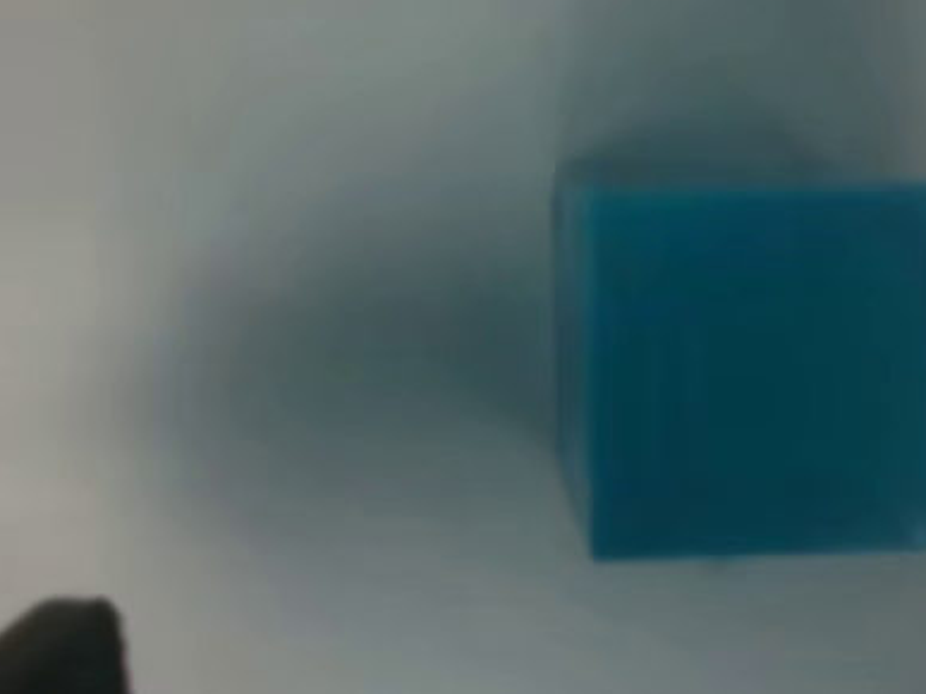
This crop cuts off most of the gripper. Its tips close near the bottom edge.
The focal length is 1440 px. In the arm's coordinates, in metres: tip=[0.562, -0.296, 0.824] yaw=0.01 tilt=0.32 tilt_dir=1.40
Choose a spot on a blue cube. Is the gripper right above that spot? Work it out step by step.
Blue cube: pixel (759, 362)
Where the gripper would land: (574, 554)
Gap right in the picture ≈ 0.019 m
Gap up in the picture ≈ 0.021 m
Picture right, in the arm's axes = (cos(yaw), sin(yaw)) = (cos(0.01), sin(0.01)) = (1.000, 0.010)
Picture up, in the arm's axes = (-sin(yaw), cos(yaw)) = (-0.010, 1.000)
Move = gap right × picture right + gap up × picture up = 0.019 × (1.000, 0.010) + 0.021 × (-0.010, 1.000) = (0.019, 0.021) m
Goal = tip + move = (0.562, -0.296) + (0.019, 0.021) = (0.581, -0.275) m
Distance to move = √(0.019² + 0.021²) = 0.028 m
Lined up (within 0.02 m)? 0.028 ≥ 0.02, so no
